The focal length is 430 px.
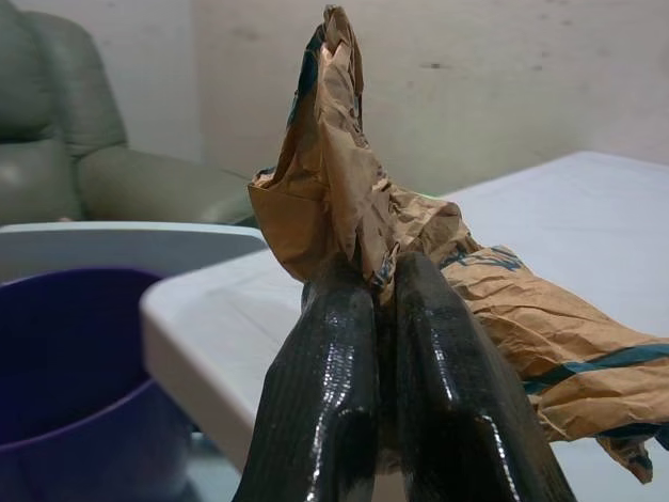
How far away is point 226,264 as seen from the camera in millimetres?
265

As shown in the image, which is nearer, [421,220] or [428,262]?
[428,262]

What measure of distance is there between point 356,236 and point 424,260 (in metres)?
0.014

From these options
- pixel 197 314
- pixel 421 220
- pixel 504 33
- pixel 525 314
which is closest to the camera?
pixel 525 314

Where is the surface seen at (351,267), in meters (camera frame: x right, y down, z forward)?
(0.003, 0.003, 0.085)

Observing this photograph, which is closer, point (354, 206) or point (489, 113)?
point (354, 206)

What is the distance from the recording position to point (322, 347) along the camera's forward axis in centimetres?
6.3

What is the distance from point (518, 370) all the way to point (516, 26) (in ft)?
2.883

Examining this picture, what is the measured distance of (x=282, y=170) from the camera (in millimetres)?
111

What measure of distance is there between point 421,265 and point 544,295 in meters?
0.044

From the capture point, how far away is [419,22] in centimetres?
88.3

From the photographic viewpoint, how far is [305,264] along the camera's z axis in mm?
117

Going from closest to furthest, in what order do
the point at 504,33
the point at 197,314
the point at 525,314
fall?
the point at 525,314 < the point at 197,314 < the point at 504,33

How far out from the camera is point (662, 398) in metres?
0.071

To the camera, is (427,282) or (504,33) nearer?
(427,282)

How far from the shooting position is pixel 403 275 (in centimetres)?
8.1

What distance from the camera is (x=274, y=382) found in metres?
0.062

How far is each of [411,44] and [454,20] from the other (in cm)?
10.0

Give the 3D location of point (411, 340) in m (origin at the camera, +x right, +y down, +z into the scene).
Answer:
(0.012, 0.014, 0.068)

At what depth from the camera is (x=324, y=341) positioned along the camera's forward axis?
6.4cm

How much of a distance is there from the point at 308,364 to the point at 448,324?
22 mm

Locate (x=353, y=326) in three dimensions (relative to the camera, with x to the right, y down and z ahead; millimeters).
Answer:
(3, 12, 67)

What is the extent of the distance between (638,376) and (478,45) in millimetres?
886
